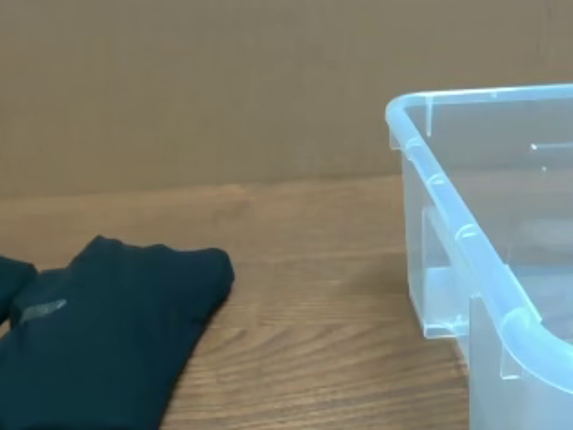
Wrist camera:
Relative to the surface at (544, 358), the surface at (342, 8) is further back by 39 centimetres.
Of the surface at (201, 108) and the surface at (542, 279), the one sitting further away is the surface at (201, 108).
Measured from the camera, the surface at (37, 90) is 58 centimetres away.
Between the surface at (2, 352) and the surface at (168, 212), the one lying at greater depth is the surface at (168, 212).
In the real scene, the surface at (342, 8) and the surface at (168, 212) are separated by 25 centimetres, point to point.
